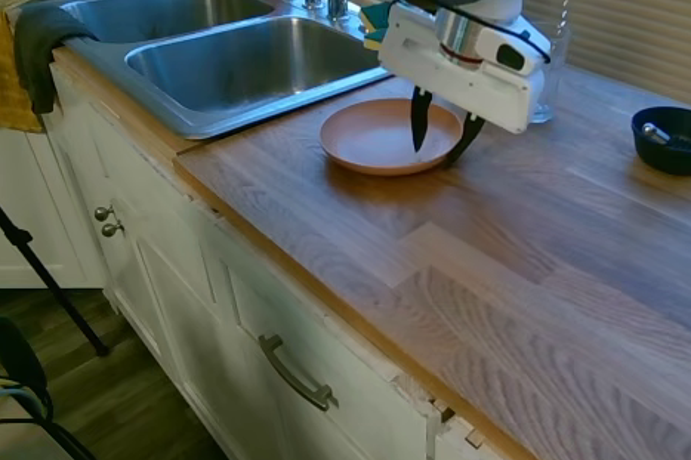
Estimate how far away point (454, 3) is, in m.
0.54
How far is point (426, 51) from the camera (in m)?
0.67
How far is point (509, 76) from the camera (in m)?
0.62
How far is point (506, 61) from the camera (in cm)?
61.1
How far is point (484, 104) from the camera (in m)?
0.67
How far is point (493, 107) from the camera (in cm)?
66.1
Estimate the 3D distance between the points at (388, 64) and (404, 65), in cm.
2.2
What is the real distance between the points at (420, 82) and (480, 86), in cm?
7.6
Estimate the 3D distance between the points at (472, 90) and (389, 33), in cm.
11.8
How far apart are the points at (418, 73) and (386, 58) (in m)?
0.04
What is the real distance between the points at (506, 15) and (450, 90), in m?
0.12
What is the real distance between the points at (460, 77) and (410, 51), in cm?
6.8
